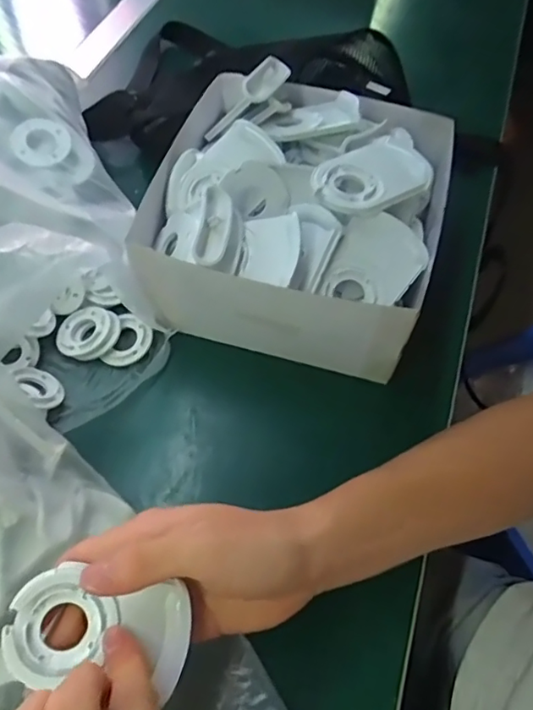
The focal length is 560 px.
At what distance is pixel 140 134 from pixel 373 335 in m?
0.323

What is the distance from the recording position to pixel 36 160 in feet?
1.420

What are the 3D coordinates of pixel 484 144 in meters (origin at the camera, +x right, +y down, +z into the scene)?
(0.220, -0.212, 0.564)

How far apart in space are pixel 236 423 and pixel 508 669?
0.292 m

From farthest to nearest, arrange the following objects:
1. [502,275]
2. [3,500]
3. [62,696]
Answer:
[502,275], [3,500], [62,696]

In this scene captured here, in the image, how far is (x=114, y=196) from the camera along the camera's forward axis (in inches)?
17.73

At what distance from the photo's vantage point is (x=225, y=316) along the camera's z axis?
0.399m

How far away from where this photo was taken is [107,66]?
70.2cm

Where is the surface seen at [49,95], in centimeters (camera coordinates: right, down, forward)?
(-18.2, -21.8, 46.7)

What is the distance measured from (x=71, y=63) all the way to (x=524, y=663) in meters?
1.380

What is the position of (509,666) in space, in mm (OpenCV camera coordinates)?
(192, 246, 440)

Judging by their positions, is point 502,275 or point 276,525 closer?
point 276,525

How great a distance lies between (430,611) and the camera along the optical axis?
49.8cm

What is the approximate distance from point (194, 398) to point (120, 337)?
8.1 centimetres

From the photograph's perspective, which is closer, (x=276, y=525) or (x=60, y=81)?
(x=276, y=525)

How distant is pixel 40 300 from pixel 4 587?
0.563 ft

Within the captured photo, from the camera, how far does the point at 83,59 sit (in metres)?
1.225

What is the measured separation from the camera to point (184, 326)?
434 mm

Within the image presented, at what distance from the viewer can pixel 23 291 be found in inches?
14.03

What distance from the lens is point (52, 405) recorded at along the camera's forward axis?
0.392 m

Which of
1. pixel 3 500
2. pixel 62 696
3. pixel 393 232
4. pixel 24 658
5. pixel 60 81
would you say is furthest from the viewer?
pixel 60 81

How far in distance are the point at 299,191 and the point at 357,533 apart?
0.248 metres
